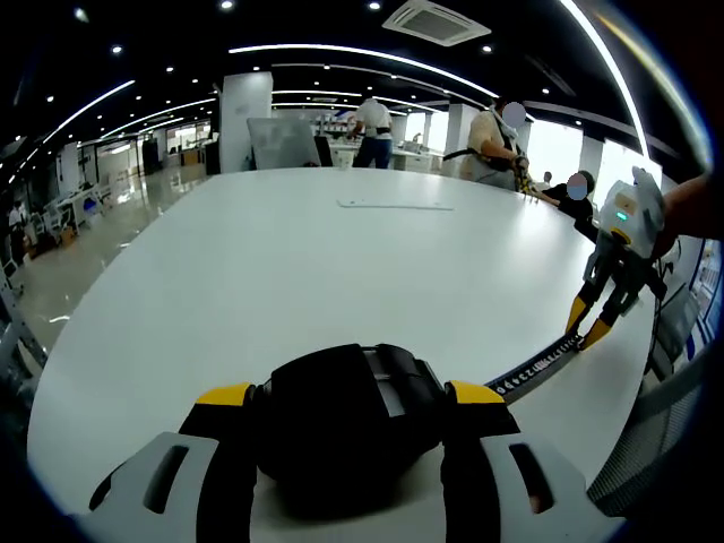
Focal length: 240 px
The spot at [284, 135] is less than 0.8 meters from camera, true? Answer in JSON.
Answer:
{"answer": false}
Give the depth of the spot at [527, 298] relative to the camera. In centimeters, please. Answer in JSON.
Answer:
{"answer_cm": 27.7}
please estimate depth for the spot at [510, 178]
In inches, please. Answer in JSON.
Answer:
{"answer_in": 48.2}
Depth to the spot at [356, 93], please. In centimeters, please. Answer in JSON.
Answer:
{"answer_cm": 479.6}
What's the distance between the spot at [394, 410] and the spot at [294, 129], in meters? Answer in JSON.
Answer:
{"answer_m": 1.427}
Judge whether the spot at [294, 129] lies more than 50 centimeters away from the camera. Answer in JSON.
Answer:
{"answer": true}
